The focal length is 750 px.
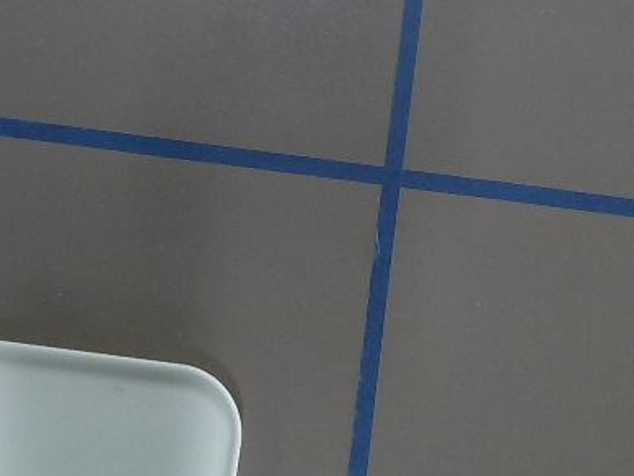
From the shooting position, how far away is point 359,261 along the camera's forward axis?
40.1 centimetres

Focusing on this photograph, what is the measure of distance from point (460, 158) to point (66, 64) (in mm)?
218

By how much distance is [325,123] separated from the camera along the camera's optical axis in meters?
0.405

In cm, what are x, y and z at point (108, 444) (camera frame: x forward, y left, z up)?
(38.0, 10.6, -10.5)

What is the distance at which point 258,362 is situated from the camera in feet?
1.288

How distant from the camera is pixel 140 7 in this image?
402 mm

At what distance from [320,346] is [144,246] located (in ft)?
0.349

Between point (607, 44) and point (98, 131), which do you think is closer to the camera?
point (98, 131)

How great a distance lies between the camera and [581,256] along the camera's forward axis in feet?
1.348

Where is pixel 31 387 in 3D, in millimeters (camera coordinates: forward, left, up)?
(379, 146, -76)

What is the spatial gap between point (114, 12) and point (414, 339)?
23.8 cm

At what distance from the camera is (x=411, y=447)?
396 millimetres

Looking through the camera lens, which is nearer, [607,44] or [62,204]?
[62,204]

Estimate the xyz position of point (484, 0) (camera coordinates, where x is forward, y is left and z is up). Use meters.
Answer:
(0.418, -0.092, 0.131)

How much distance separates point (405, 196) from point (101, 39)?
0.603ft

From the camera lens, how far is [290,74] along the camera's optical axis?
0.406m

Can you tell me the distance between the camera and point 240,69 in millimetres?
404

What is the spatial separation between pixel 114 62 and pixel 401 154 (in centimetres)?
16.2

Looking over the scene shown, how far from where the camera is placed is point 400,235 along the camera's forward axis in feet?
1.325

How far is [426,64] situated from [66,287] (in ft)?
0.745
